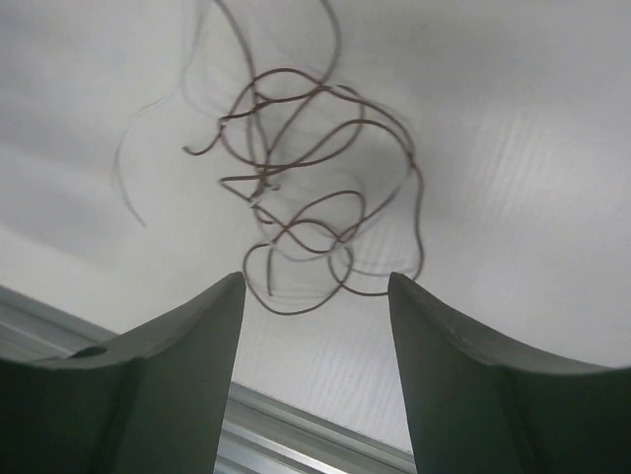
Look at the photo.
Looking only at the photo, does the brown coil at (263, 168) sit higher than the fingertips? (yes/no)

Yes.

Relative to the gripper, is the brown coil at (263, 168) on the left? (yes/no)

Yes

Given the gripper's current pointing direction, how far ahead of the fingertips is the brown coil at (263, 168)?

Close to 10.4 cm.

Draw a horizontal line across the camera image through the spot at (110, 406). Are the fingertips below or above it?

In the camera image, the fingertips are above the spot at (110, 406).

